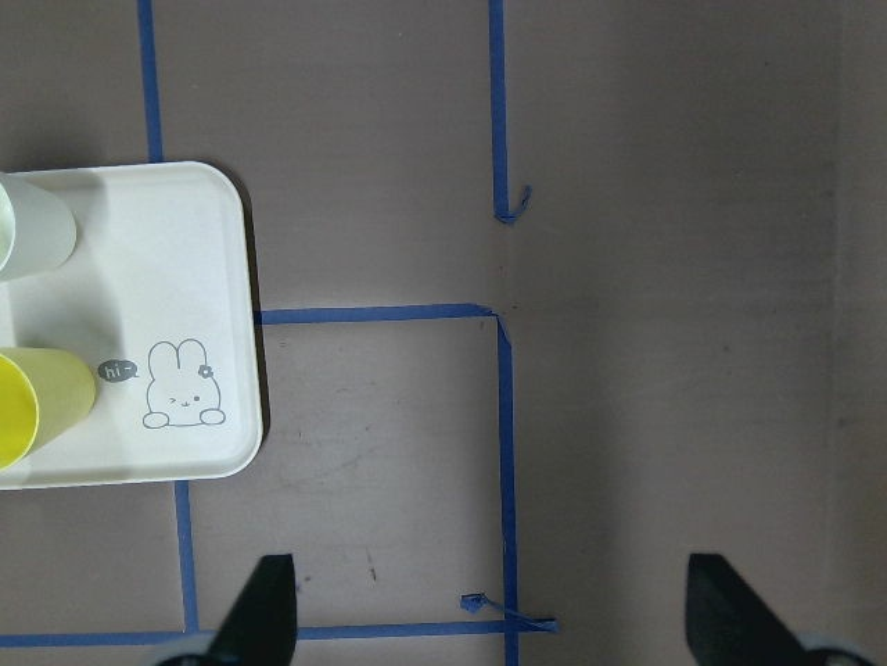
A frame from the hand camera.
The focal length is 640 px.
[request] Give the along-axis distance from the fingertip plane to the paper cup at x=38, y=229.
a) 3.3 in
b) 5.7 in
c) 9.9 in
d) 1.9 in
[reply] c
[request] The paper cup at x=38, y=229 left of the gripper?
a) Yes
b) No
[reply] a
